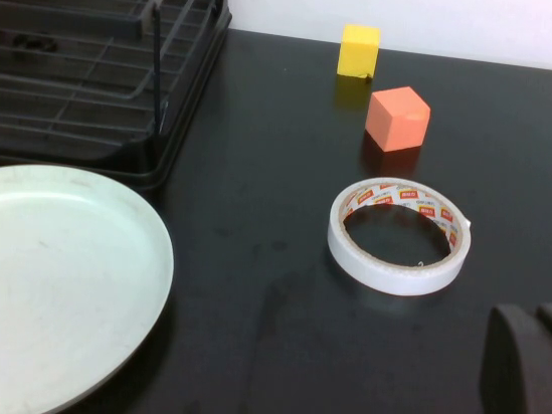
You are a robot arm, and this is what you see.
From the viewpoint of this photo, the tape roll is 389 mm away.
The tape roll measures 92 mm across.
